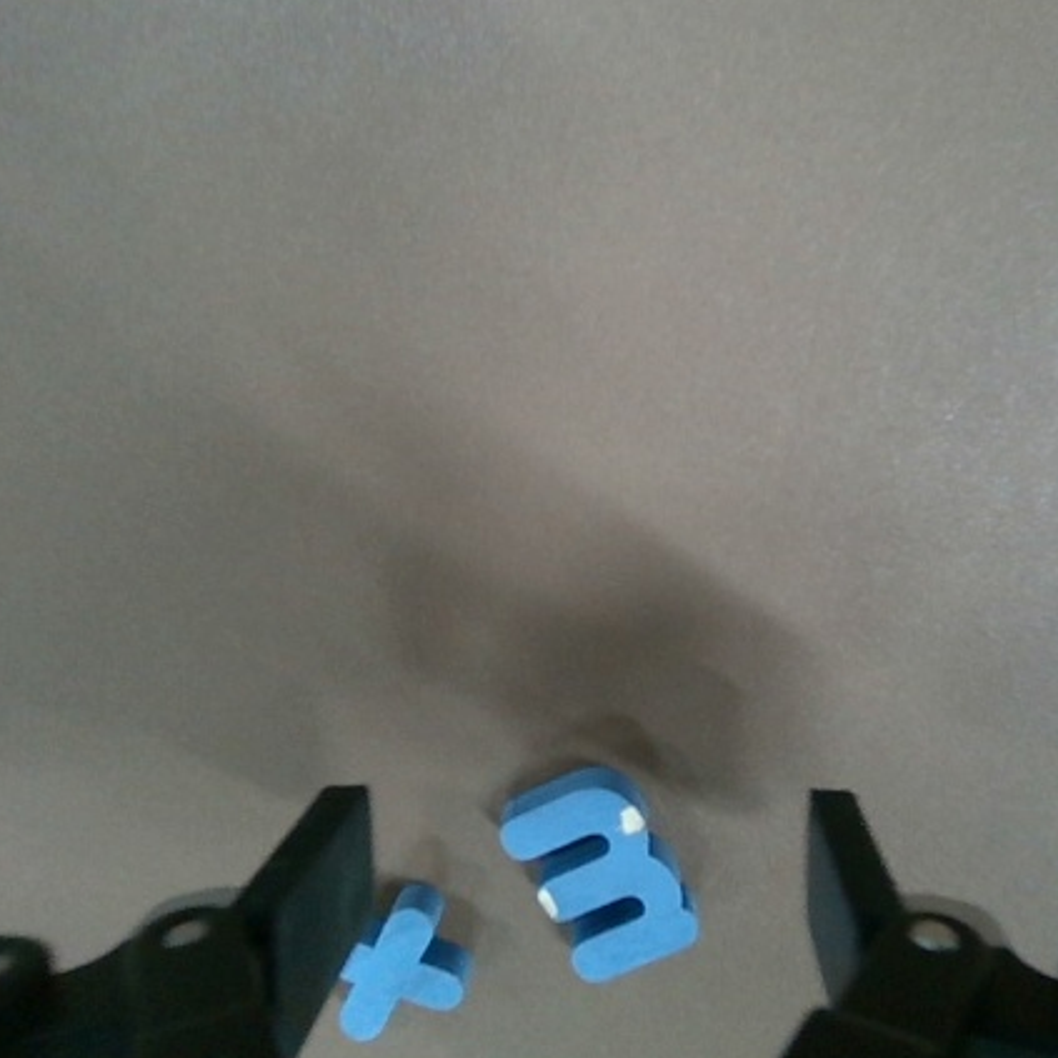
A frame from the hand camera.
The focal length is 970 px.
Query: Reading the image from its right edge, does the small blue x-shaped letter located at [403, 961] come later than the little blue letter E-shape located at [609, 879]?
Result: yes
Query: Going to the little blue letter E-shape located at [609, 879] after the small blue x-shaped letter located at [403, 961], would the gripper head left or right?
Result: right
